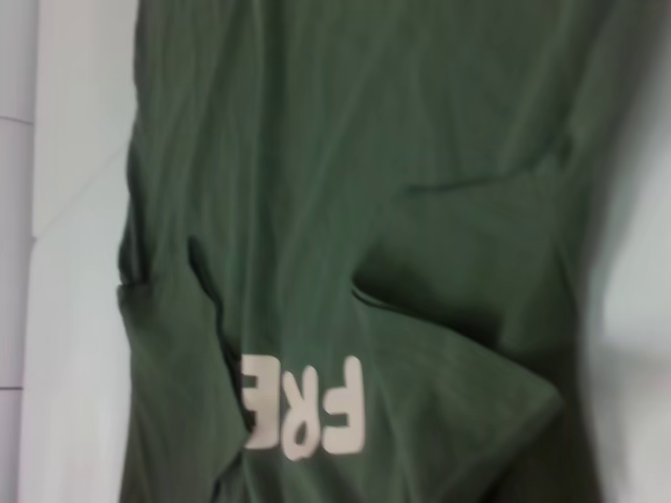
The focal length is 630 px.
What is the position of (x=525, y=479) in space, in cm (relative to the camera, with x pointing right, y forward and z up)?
(6.6, 23.2, -8.2)

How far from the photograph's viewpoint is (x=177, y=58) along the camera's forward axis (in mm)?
542

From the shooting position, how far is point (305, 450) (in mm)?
344

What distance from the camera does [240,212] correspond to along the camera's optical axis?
425 millimetres

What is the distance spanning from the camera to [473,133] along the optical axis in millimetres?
275

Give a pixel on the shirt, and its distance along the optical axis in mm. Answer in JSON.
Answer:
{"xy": [419, 156], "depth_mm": 299}

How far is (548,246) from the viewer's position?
0.232 meters

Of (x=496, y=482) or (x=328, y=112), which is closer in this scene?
(x=496, y=482)

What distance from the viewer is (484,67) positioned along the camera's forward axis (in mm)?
275

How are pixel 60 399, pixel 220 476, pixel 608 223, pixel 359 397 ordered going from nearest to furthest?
1. pixel 608 223
2. pixel 359 397
3. pixel 220 476
4. pixel 60 399

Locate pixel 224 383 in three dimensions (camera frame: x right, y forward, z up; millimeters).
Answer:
(-74, 402, -82)

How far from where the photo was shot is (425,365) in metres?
0.272

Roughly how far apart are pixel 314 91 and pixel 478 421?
219 millimetres

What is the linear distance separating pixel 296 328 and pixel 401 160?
11.7 centimetres

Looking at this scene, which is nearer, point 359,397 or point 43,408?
point 359,397

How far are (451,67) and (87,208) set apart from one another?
1.745ft

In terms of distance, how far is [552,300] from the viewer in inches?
9.04

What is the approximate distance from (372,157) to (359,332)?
0.295 feet
